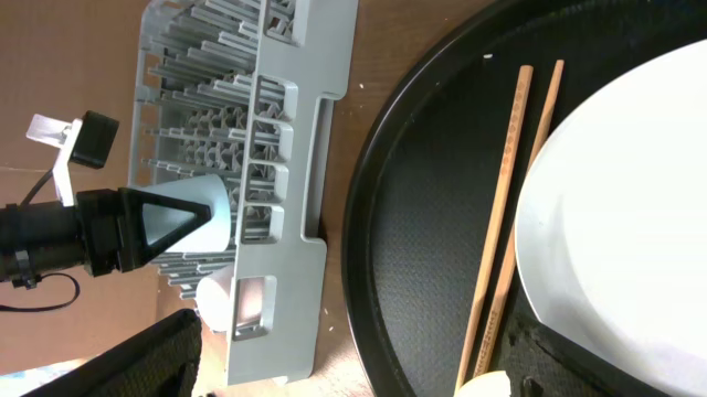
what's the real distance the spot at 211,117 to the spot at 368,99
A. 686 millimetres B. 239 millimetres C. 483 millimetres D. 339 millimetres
D
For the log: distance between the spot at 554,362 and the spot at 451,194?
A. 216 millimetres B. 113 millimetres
A
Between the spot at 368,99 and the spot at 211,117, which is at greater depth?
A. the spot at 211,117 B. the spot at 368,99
A
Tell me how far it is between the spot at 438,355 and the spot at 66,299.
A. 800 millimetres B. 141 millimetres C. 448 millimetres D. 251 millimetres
A
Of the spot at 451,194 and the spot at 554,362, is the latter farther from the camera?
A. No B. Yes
A
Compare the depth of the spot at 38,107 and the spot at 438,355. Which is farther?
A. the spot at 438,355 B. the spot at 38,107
B
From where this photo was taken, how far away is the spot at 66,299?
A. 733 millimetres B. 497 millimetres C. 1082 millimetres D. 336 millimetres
A
